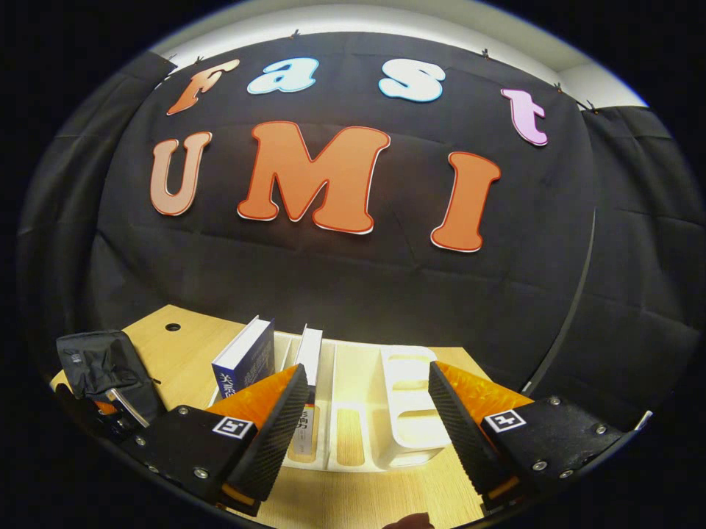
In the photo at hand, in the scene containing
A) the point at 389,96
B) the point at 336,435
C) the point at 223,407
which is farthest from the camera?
the point at 389,96

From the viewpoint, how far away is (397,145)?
1.803 feet

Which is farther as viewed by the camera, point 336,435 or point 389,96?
point 389,96

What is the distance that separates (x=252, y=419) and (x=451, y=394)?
0.098 m

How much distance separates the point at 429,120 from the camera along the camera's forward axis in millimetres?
524

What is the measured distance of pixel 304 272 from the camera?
2.148 feet

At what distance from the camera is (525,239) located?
0.598 m

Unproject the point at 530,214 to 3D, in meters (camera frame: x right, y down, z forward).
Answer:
(0.559, -0.186, 0.576)

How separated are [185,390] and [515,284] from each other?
972mm

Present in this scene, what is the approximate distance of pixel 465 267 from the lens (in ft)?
2.066

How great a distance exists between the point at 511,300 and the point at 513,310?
0.162 feet

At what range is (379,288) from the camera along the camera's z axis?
65.5cm

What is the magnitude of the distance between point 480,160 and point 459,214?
20.1cm

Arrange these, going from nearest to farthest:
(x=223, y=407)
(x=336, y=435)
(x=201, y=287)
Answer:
(x=223, y=407) → (x=336, y=435) → (x=201, y=287)

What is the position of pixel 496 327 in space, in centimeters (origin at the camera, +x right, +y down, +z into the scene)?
(49.4, 24.2, 67.7)

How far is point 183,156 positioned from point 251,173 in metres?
0.318

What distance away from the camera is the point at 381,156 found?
560 mm

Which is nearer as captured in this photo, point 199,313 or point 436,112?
point 436,112

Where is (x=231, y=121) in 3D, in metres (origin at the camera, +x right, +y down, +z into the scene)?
(-0.390, -0.519, 0.543)

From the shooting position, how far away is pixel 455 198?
578 mm

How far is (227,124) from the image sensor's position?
0.546 metres

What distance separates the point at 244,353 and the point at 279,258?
0.434 metres

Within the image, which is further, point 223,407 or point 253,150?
point 253,150
